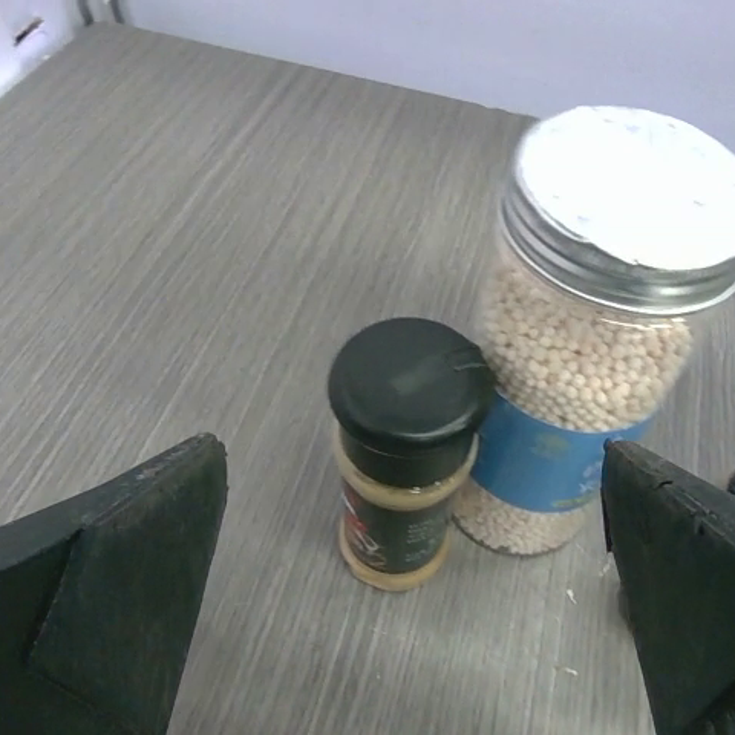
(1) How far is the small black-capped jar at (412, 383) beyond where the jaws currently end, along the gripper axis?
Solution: ~1.9cm.
